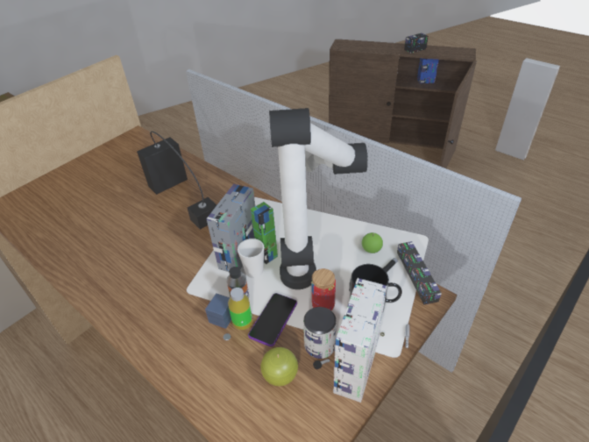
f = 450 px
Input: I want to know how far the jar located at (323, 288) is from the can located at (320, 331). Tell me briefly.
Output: I get 0.128 m.
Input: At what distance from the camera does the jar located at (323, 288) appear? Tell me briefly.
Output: Maybe 1.097 m.
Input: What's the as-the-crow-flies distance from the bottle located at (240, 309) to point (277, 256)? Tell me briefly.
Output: roughly 0.263 m
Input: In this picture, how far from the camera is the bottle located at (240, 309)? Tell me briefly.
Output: I'd estimate 1.084 m.
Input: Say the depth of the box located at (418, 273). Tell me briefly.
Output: I'd say 1.199 m.
